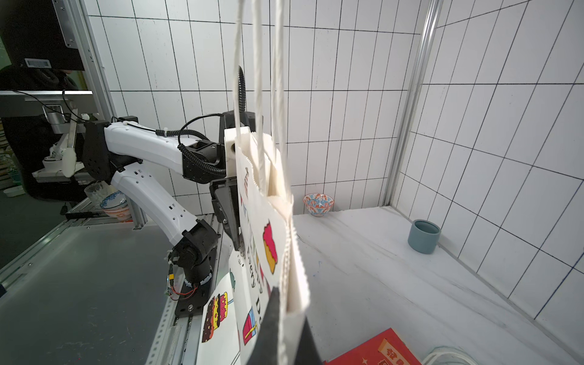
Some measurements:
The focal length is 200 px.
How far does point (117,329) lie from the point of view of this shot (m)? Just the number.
0.425

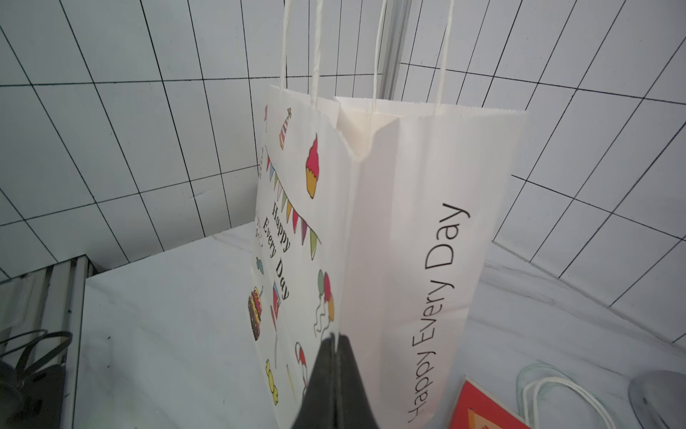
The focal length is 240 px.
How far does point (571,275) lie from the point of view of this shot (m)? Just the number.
0.462

